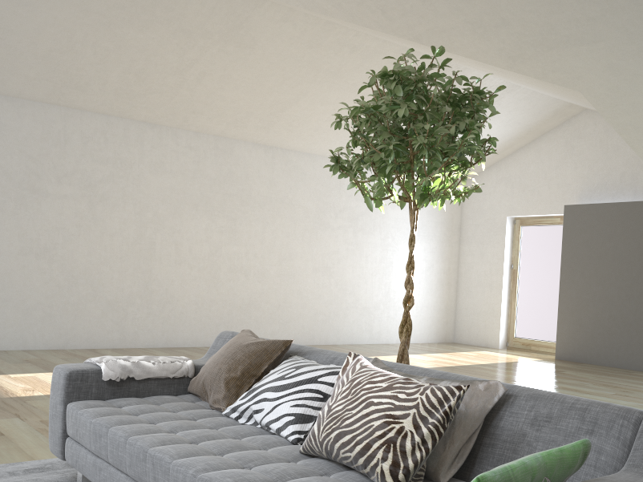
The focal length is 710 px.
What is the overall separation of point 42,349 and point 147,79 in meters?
3.25

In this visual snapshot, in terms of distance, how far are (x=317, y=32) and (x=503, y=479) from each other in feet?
22.7

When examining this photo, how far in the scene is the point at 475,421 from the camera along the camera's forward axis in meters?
2.10

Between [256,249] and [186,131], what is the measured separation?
1810 millimetres

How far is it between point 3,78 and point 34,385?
3592 mm

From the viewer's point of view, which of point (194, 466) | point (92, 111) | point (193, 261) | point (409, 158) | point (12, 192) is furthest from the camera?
point (193, 261)

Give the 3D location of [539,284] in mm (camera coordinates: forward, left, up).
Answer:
(11105, -3449, -683)

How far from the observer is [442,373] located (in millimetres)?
2442

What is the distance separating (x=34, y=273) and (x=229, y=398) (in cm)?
588

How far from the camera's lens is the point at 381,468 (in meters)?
1.92

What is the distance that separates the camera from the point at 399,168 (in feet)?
10.0

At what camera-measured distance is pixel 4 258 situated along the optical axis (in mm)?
7898

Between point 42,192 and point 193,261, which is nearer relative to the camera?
point 42,192

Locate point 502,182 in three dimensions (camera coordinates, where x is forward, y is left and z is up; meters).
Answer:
(11.62, -2.95, 0.95)

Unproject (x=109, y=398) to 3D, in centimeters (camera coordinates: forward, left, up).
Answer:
(314, 94, -70)

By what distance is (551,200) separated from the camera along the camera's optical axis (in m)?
10.8

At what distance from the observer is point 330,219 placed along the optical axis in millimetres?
10580

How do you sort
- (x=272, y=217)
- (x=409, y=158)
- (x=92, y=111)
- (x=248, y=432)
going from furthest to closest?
(x=272, y=217) → (x=92, y=111) → (x=409, y=158) → (x=248, y=432)

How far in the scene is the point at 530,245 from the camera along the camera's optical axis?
11.3 m

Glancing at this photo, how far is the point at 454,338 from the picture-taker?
12160mm

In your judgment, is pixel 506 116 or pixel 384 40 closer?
pixel 384 40

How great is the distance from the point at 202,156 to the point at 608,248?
561 centimetres

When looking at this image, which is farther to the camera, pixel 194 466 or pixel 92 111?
pixel 92 111
